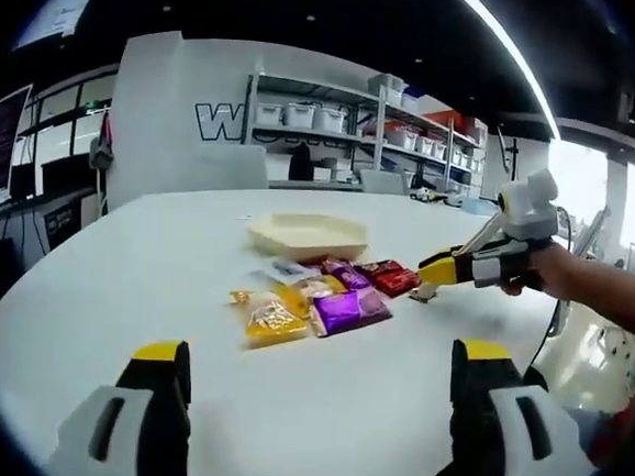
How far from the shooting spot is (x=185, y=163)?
2224 mm

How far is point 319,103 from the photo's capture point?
2673 millimetres

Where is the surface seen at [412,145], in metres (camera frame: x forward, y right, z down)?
(2.883, 1.330, -1.300)

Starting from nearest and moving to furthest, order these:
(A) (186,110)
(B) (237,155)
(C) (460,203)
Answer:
(B) (237,155) → (C) (460,203) → (A) (186,110)

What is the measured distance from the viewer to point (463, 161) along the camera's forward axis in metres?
3.465

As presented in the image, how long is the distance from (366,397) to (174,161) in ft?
9.081

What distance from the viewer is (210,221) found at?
1.694ft

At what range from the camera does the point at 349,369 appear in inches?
6.10

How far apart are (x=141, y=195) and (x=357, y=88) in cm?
317.5

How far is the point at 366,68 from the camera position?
281.9 centimetres

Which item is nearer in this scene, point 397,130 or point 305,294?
point 305,294

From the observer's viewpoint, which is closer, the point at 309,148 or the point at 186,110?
the point at 186,110

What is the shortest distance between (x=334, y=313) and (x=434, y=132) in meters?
4.147

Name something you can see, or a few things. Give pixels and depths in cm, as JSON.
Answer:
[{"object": "bare white table", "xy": [127, 275], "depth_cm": 23.4}, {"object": "cream container", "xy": [309, 234], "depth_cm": 45.5}, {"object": "purple packet", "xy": [349, 308], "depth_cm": 21.0}, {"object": "red packet", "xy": [389, 276], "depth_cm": 28.2}, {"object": "golden packet", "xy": [270, 319], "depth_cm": 18.8}]

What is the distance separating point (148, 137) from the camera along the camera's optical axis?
6.069ft

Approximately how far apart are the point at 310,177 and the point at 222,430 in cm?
271.5

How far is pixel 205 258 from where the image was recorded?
12.55 inches

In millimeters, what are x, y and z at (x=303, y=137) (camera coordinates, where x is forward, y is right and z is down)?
(2646, -168, -1219)
